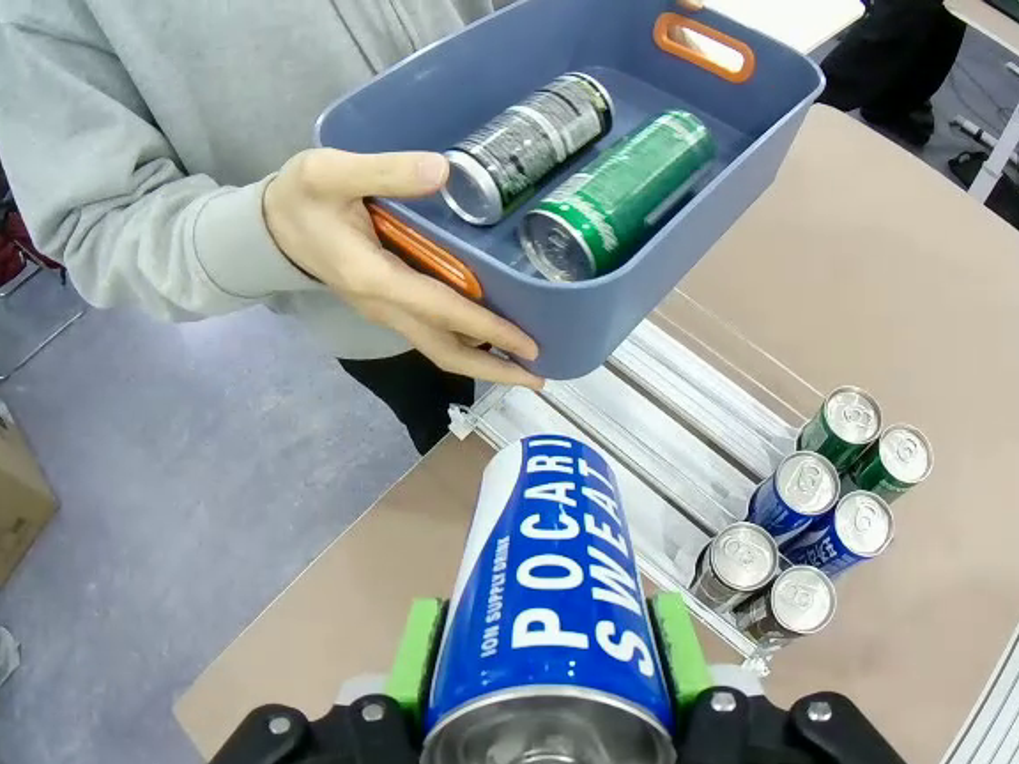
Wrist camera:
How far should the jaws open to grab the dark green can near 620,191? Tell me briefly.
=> Something like 48 mm.
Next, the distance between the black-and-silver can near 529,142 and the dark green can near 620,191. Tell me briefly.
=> They're about 68 mm apart.
